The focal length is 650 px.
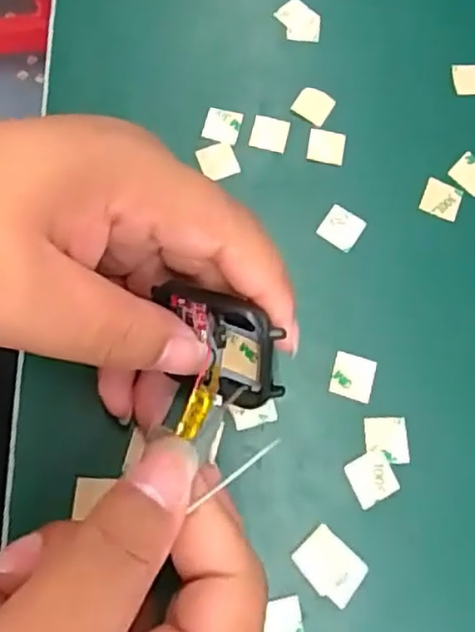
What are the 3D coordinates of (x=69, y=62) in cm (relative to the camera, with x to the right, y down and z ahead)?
(-8.0, -12.0, 28.9)

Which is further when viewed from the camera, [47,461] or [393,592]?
[47,461]

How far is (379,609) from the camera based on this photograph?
0.246 m

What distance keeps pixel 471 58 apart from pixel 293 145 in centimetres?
9.7

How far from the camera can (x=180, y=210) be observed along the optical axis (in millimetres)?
189

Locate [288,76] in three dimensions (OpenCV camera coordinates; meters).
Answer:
(0.023, -0.108, 0.274)

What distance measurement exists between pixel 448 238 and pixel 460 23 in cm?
10.9

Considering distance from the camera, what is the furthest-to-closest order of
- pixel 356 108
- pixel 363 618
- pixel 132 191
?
pixel 356 108
pixel 363 618
pixel 132 191

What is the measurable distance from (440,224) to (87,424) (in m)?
0.166

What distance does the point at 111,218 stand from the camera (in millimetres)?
190

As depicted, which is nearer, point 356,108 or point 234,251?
point 234,251

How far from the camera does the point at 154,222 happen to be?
0.191 metres

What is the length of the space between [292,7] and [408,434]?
191mm

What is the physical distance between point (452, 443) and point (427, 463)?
0.48 inches

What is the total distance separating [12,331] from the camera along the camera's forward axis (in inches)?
7.61

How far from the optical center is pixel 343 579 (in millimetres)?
246

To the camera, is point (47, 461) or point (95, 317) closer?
point (95, 317)

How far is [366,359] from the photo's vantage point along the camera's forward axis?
0.256 metres

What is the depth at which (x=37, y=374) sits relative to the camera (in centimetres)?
27.4

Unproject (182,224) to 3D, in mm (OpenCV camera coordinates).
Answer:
(-16, -28, 191)

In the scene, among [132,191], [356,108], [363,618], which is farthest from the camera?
[356,108]

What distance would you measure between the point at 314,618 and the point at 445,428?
0.251ft

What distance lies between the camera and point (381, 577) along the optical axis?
0.809ft
